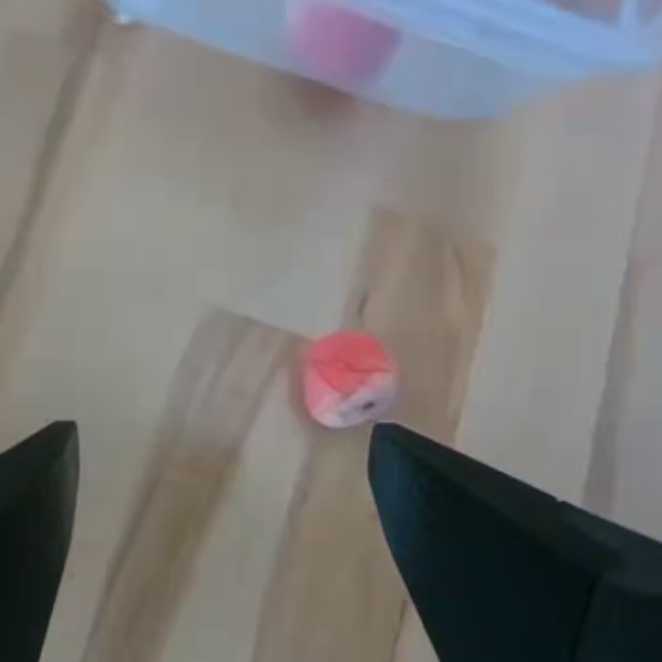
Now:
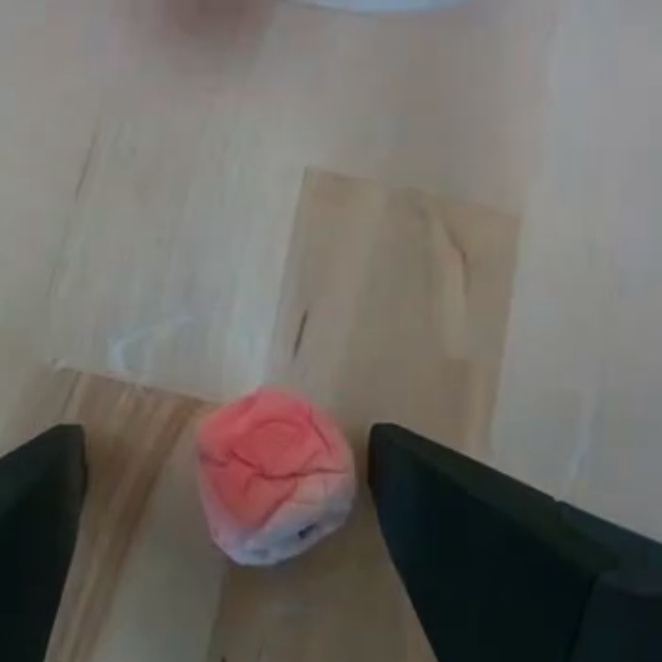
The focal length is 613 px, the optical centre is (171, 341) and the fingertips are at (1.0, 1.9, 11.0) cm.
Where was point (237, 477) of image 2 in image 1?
[333, 369]
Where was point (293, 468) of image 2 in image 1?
[366, 366]
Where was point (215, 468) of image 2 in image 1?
[318, 365]
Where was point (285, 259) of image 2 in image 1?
[357, 257]
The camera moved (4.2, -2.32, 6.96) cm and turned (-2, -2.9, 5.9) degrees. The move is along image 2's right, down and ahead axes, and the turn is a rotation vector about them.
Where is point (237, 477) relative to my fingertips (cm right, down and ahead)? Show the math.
Match in image 1: (333, 369)
Lens distortion: small
With the camera's turn undone = (333, 369) rotated by (2, 2.9, -5.9) degrees = (367, 329)
Shift in y = 329 - 477 = -148 px
Pixels from centre = 329 - 341 = -12 px
Depth = (focal length * move down - pixels from centre * move ahead) / shift = (613 * (-2.32) - (-12) * 6.96) / (-148) = (-1422.16 - (-83.52)) / (-148) = -1338.64 / (-148) = 9.0 cm
Right of the camera = (x - centre x) * depth / focal length = (237 - 171) * 9.0 / 613 = 1.0 cm
Down from the camera = (y - centre y) * depth / focal length = (477 - 341) * 9.0 / 613 = 2.0 cm
From the fingertips = (right, down, depth) - fingertips = (1.0, 2.0, 9.0) - (1.0, 1.9, 11.0) = (0.0, 0.1, -2.0) cm
If I closed now, would that point be between the fingertips? yes
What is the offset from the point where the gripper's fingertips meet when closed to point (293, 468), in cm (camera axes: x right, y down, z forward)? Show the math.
Match in image 1: (366, 366)
Lens distortion: small
With the camera's turn undone = (366, 366) rotated by (2, 2.9, -5.9) degrees = (401, 323)
Shift in y = 323 - 468 = -145 px
Pixels from centre = 323 - 341 = -18 px
Depth = (focal length * move down - pixels from centre * move ahead) / shift = (613 * (-2.32) - (-18) * 6.96) / (-145) = (-1422.16 - (-125.28)) / (-145) = -1296.88 / (-145) = 8.9 cm
Right of the camera = (x - centre x) * depth / focal length = (293 - 171) * 8.9 / 613 = 1.8 cm
Down from the camera = (y - centre y) * depth / focal length = (468 - 341) * 8.9 / 613 = 1.8 cm
From the fingertips = (right, down, depth) - fingertips = (1.8, 1.8, 8.9) - (1.0, 1.9, 11.0) = (0.8, -0.1, -2.1) cm
If I closed now, would that point be between the fingertips? yes
